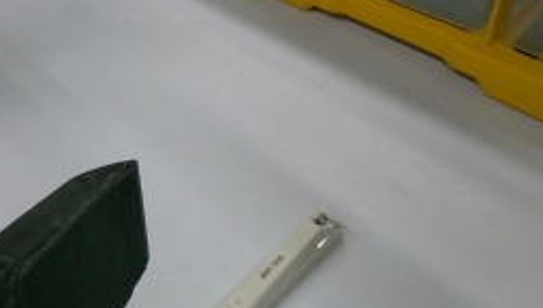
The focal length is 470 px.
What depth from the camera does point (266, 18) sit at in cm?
32.7

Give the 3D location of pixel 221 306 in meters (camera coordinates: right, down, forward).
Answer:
(-0.018, 0.057, 0.178)

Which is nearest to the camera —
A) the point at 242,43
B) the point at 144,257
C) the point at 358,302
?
the point at 144,257

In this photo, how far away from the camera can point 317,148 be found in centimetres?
23.7

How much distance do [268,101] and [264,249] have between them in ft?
0.31

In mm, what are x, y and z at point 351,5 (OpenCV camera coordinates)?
(52, -95, 292)

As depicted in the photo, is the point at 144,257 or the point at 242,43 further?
the point at 242,43

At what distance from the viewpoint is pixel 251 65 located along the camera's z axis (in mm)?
292

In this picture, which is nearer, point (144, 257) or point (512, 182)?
point (144, 257)

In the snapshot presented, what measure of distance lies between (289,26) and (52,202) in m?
0.26

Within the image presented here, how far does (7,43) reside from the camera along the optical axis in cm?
34.0

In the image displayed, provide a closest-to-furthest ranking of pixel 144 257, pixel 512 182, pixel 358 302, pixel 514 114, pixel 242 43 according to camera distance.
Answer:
1. pixel 144 257
2. pixel 358 302
3. pixel 512 182
4. pixel 514 114
5. pixel 242 43

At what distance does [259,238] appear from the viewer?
20.6 cm

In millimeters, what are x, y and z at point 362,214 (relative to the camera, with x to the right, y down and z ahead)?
(41, 27, 206)

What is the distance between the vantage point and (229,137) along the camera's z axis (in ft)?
0.82

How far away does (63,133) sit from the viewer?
27.0 cm

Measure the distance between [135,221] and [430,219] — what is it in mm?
145

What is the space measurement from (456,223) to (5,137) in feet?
0.80

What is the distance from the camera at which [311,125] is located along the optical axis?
24.9cm

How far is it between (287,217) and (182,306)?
58 millimetres

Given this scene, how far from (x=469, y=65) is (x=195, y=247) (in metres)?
0.17

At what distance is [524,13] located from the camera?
218 millimetres
